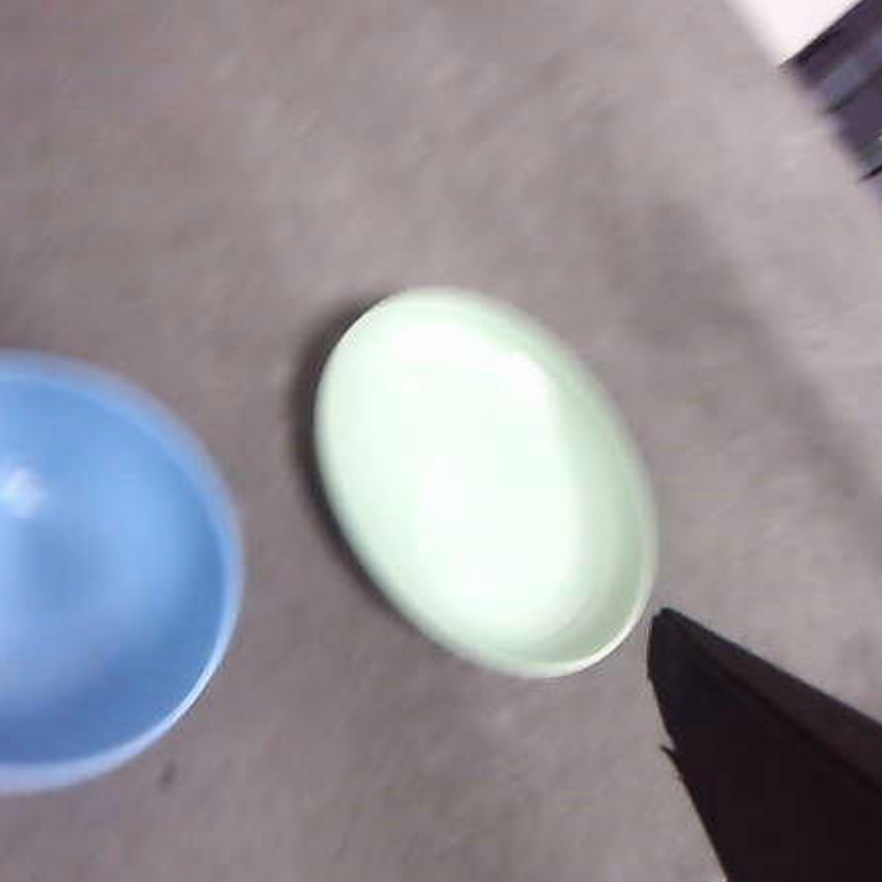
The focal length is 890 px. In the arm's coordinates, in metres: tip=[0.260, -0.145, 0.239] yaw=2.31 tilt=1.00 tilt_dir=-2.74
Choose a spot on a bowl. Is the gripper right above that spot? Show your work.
Bowl: pixel (4, 564)
Where the gripper would land: (9, 844)
Offset right in the picture ≈ -0.019 m
Offset up in the picture ≈ 0.092 m
Picture right, in the arm's axes = (cos(yaw), sin(yaw)) = (cos(2.31), sin(2.31)) = (-0.674, 0.739)
Picture up, in the arm's axes = (-sin(yaw), cos(yaw)) = (-0.739, -0.674)
Move = offset right * picture right + offset up * picture up = -0.019 * (-0.674, 0.739) + 0.092 * (-0.739, -0.674) = (-0.055, -0.076) m
New position = tip + move = (0.260, -0.145) + (-0.055, -0.076) = (0.205, -0.221) m
Length of the move = sqrt((-0.055)^2 + (-0.076)^2) = 0.094 m
Lined up (within 0.02 m)? 0.094 >= 0.02, so no
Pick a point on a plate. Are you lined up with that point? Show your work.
Plate: pixel (486, 472)
Where the gripper would land: (9, 844)
Offset right in the picture ≈ 0.204 m
Offset up in the picture ≈ 0.182 m
Picture right, in the arm's axes = (cos(yaw), sin(yaw)) = (cos(2.31), sin(2.31)) = (-0.674, 0.739)
Picture up, in the arm's axes = (-sin(yaw), cos(yaw)) = (-0.739, -0.674)
Move = offset right * picture right + offset up * picture up = 0.204 * (-0.674, 0.739) + 0.182 * (-0.739, -0.674) = (-0.272, 0.028) m
New position = tip + move = (0.260, -0.145) + (-0.272, 0.028) = (-0.012, -0.117) m
Length of the move = sqrt((-0.272)^2 + 0.028^2) = 0.273 m
Lined up (within 0.02 m)? 0.273 >= 0.02, so no
